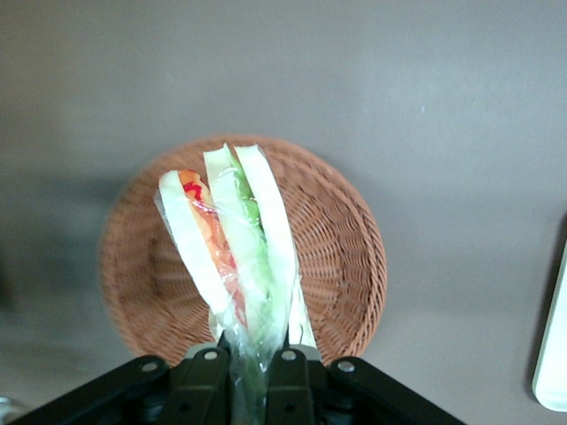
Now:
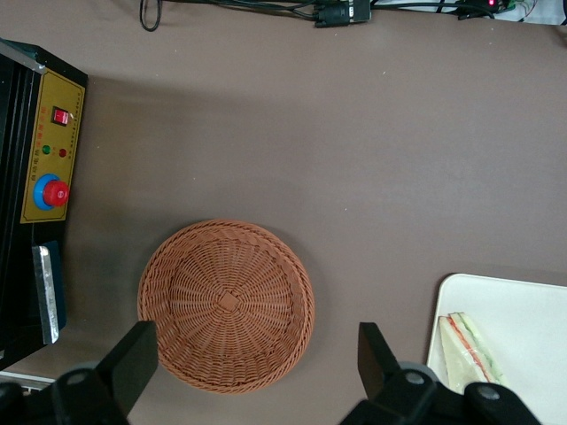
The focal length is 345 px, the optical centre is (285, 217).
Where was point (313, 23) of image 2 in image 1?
out of view
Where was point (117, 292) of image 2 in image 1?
[71, 269]
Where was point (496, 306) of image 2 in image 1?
out of view
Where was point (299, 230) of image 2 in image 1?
[349, 149]
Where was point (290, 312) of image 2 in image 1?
[341, 279]
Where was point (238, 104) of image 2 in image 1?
out of view
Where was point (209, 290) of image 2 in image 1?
hidden
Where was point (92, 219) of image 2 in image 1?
[11, 157]
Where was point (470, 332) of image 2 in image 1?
out of view
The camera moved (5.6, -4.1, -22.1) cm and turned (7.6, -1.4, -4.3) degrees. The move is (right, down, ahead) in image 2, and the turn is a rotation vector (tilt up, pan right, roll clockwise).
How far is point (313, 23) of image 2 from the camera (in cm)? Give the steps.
Same point in image 1: out of view, so can't triangulate
Estimated depth: about 56.6 cm
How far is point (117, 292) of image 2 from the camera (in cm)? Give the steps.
Same point in image 1: (71, 269)
Lens distortion: small
With the camera's turn undone = (71, 269) rotated by (-7.6, 1.4, 4.3) degrees = (72, 300)
Disparity in x = 72 - 117 = -45 px
Pixels from centre = 72 - 285 = -213 px
Depth = (focal length * move right - pixels from centre * move ahead) / disparity = (345 * 5.6 - (-213) * (-22.1)) / (-45) = (1932 - 4707.3) / (-45) = -2775.3 / (-45) = 61.7 cm
